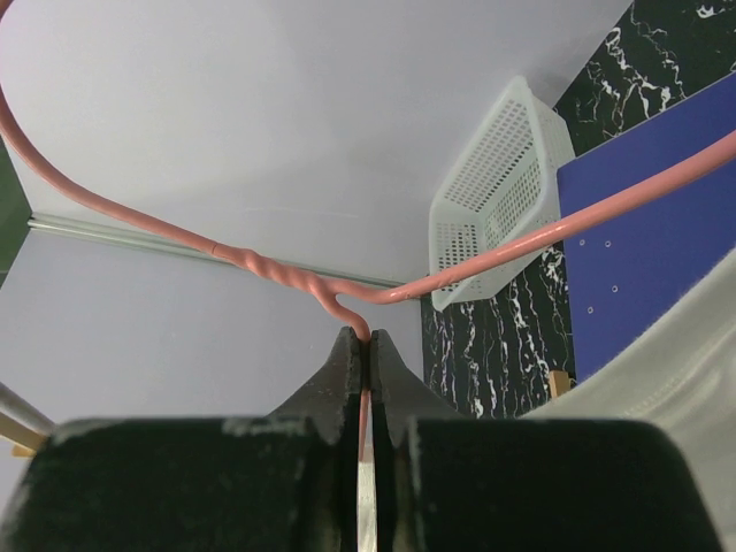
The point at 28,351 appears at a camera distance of 88.6 centimeters.
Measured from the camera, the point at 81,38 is 66.2 centimeters away.
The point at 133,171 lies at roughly 88.8 centimeters from the camera.
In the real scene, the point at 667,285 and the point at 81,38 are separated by 83.7 centimeters, point to point.
